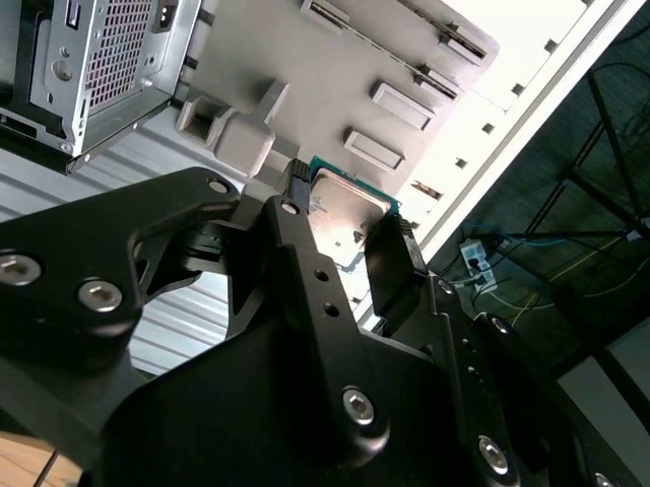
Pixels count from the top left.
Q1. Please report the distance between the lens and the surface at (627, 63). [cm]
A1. 109.2 centimetres

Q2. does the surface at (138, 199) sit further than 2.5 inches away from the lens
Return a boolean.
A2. true

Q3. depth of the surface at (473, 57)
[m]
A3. 0.314 metres

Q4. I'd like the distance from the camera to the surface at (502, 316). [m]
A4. 1.555 metres

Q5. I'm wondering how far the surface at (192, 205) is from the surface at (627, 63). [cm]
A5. 140.5 centimetres

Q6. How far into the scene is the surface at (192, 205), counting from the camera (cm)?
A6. 9.5 centimetres

